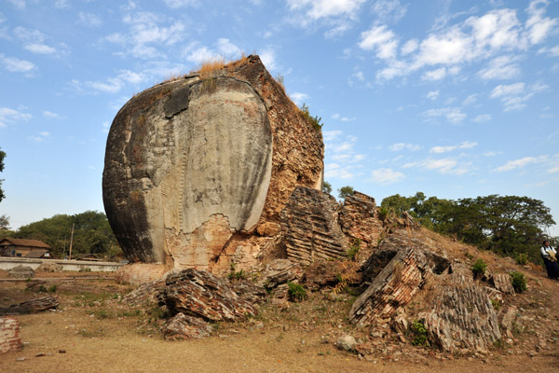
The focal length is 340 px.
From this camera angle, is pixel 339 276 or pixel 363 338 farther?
pixel 339 276

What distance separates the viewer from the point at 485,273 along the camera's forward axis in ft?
27.5

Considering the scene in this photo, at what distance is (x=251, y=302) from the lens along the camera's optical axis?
24.0 feet

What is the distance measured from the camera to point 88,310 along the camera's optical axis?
7695mm

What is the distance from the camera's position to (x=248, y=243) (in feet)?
31.4

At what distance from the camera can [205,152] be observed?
30.8ft

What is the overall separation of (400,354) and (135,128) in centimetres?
889

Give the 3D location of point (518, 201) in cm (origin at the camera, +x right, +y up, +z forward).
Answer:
(1596, -103, 2294)

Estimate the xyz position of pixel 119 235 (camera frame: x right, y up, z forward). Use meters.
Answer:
(-4.63, -1.42, 9.95)

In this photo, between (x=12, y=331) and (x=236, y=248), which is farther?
(x=236, y=248)

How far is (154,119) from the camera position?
9.98 metres

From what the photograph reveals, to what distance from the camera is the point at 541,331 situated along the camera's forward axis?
6.04 m

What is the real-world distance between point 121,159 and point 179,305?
17.9ft

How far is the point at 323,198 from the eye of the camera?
9.91 m

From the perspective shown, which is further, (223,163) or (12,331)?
(223,163)

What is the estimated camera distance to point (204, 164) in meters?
9.32

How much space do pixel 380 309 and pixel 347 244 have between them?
3428 millimetres

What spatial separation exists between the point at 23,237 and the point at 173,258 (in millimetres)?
40743

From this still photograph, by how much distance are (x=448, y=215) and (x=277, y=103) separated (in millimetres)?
19297

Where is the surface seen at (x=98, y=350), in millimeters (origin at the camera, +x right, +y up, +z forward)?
(-2636, -2378, 4996)

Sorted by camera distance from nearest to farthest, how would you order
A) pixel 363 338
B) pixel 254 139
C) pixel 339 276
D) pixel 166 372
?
pixel 166 372 < pixel 363 338 < pixel 339 276 < pixel 254 139

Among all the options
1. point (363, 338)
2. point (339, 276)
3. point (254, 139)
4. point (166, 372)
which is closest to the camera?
point (166, 372)

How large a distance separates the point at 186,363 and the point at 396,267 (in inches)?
162
